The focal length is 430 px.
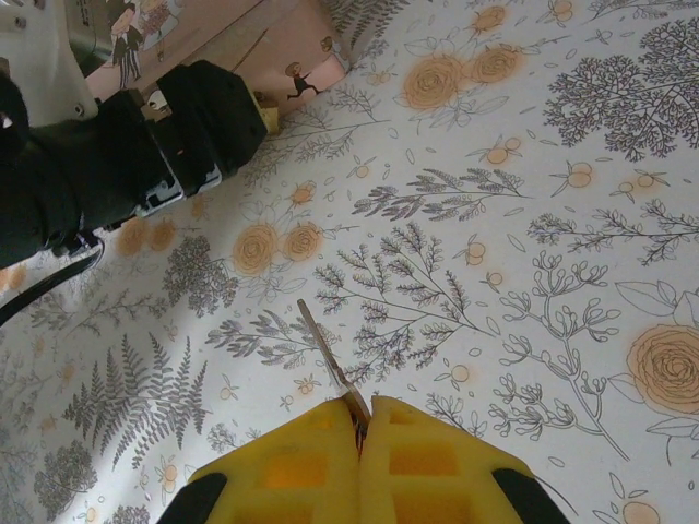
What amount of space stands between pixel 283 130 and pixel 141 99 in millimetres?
132

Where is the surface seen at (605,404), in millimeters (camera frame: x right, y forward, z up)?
(117, 195, -66)

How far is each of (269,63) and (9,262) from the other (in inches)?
8.02

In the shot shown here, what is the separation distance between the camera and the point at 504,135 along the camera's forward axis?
258mm

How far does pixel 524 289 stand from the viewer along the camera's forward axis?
226mm

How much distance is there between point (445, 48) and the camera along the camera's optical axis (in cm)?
29.6

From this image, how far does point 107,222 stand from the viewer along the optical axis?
0.220 metres

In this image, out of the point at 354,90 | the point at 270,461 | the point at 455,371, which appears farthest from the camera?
the point at 354,90

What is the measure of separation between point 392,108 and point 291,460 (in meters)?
0.273

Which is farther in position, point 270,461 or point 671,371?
point 671,371

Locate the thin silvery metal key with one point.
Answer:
[326,355]

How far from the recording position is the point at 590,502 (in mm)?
187

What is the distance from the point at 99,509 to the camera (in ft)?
1.011

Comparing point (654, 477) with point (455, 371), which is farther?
point (455, 371)

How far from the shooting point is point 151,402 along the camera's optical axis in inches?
12.50

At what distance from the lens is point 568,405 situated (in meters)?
0.202

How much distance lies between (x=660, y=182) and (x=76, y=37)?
311 millimetres

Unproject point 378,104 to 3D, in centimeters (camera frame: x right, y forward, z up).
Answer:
(1.9, 30.7, 11.4)
